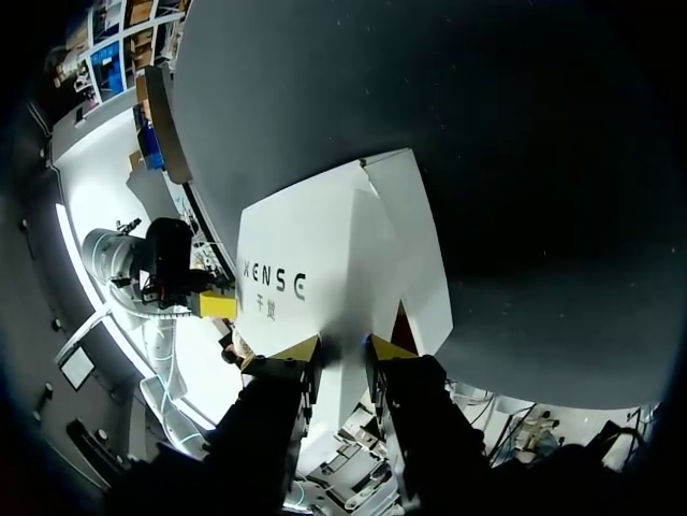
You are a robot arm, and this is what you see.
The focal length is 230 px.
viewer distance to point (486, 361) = 14.9 centimetres
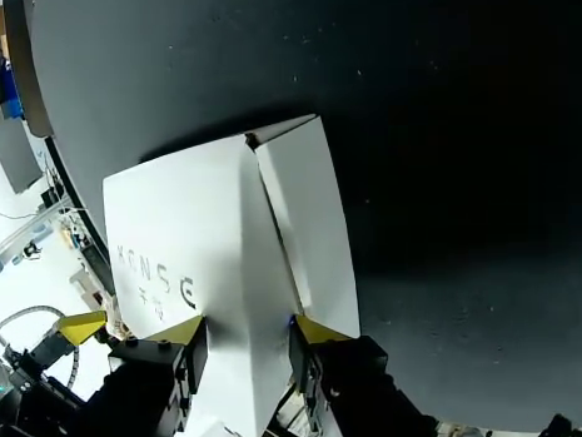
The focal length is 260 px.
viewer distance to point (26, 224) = 75.1 centimetres
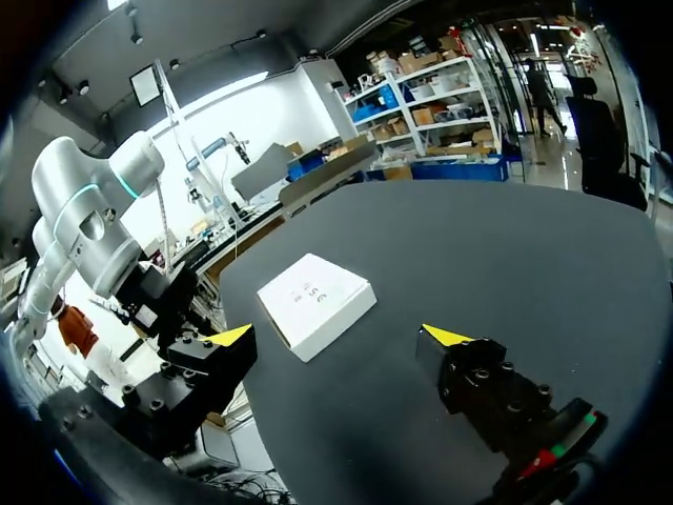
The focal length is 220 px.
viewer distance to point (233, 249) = 149.3 centimetres
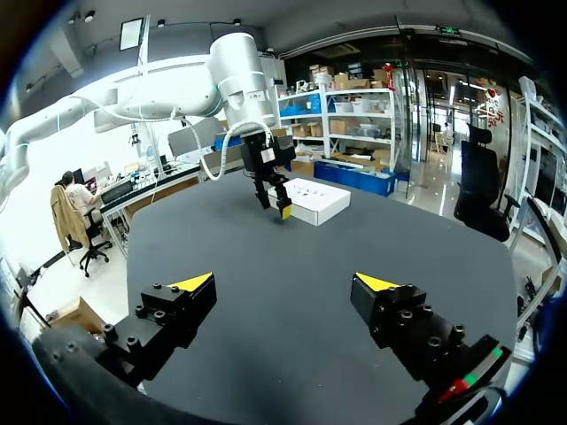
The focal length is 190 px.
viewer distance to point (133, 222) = 54.1 centimetres
